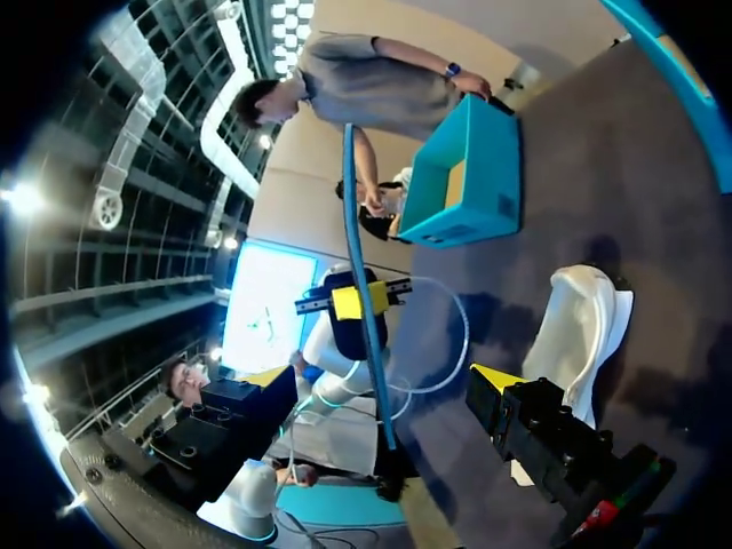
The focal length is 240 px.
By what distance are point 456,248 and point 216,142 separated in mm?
4878

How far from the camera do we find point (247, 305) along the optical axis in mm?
1680

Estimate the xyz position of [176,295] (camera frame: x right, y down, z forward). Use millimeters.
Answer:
(-4775, 336, 4084)

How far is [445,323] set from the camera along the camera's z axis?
625 millimetres

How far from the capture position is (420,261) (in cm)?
89.7

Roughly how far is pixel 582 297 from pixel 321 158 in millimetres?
2153

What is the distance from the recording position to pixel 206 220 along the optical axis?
14.212ft

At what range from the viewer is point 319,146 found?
6.140 feet

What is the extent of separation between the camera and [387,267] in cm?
211.5

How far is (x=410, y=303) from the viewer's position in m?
0.911

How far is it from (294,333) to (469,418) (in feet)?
5.360

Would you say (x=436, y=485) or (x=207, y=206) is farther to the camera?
(x=207, y=206)

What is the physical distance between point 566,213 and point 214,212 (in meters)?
5.967

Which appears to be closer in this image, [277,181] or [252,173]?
[277,181]

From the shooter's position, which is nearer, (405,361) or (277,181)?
(405,361)

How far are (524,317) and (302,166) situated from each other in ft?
6.799

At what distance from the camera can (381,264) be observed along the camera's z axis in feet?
6.906

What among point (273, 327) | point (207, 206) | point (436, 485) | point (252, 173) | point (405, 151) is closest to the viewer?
point (436, 485)

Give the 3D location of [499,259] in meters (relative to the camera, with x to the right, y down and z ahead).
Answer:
(0.243, -0.046, 0.458)

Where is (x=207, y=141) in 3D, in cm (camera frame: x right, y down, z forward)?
(-312.7, -250.8, 291.3)

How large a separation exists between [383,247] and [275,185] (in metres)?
1.116

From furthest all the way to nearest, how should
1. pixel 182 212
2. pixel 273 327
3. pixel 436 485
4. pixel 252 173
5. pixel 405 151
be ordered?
pixel 252 173 → pixel 182 212 → pixel 405 151 → pixel 273 327 → pixel 436 485

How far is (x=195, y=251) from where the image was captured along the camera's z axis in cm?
441.6
